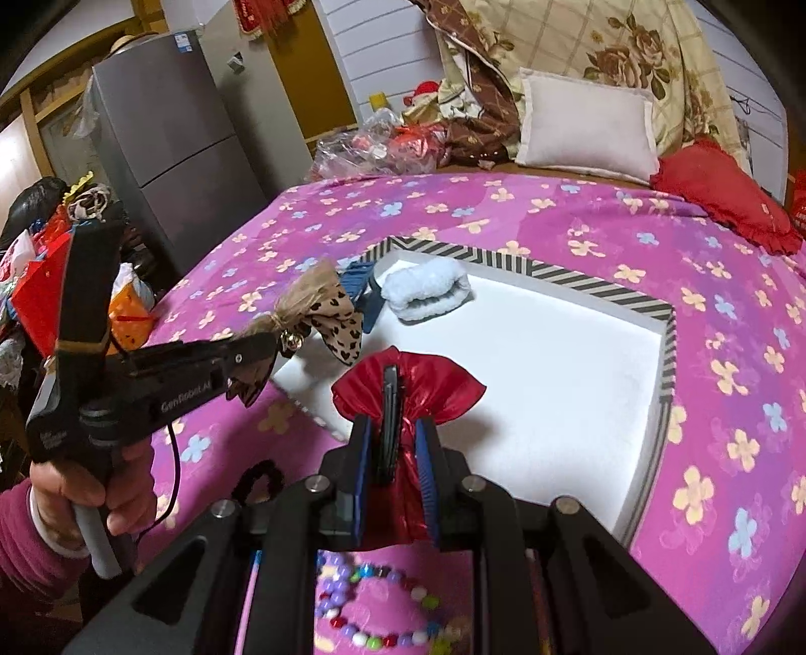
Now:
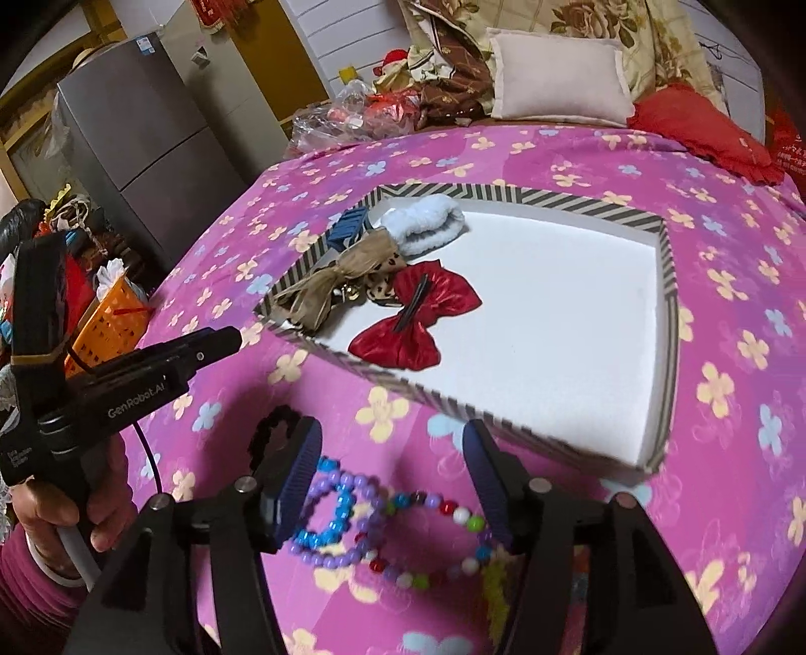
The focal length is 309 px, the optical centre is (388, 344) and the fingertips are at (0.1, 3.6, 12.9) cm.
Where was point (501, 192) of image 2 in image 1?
[512, 262]
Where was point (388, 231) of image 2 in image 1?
[390, 295]
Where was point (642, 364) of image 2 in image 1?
[622, 464]
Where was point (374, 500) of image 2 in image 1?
[340, 567]
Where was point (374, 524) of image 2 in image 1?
[337, 589]
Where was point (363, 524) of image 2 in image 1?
[328, 585]
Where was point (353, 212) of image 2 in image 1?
[359, 267]
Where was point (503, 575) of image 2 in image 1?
[448, 650]
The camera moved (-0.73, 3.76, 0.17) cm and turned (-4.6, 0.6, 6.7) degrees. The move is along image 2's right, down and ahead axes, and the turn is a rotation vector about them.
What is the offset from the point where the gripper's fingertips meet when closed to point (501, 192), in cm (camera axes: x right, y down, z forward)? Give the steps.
Same point in image 1: (512, 262)
Lens distortion: too large to triangulate
Depth by eye ≈ 27.1 cm
Right of the camera ≈ 11.5 cm
Down from the camera ≈ -15.4 cm
Offset = (right, down, depth) − fingertips = (11.5, -15.4, 27.1) − (0.1, 3.6, 12.9) = (11.4, -19.0, 14.2) cm
If I closed now, would that point be between the fingertips? no
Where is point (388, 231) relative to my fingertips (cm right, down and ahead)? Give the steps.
Same point in image 1: (390, 295)
Lens distortion: too large to triangulate
Depth by eye ≈ 26.1 cm
Right of the camera ≈ 0.0 cm
Down from the camera ≈ -10.0 cm
Offset = (right, down, depth) − fingertips = (0.0, -10.0, 26.1) − (0.1, 3.6, 12.9) = (-0.1, -13.6, 13.2) cm
If I closed now, would that point be between the fingertips? no
